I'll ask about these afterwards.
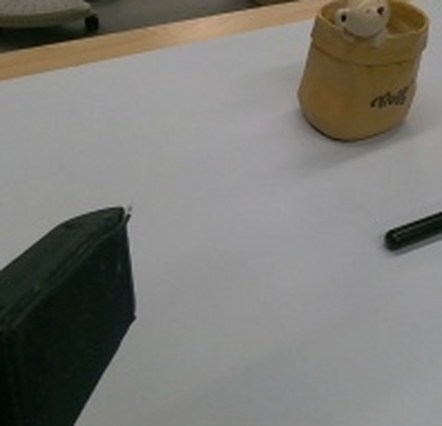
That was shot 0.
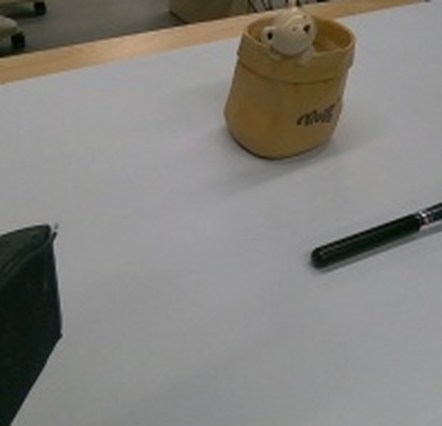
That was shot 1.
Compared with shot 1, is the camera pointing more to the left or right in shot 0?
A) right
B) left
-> B
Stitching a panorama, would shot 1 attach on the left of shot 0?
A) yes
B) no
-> B
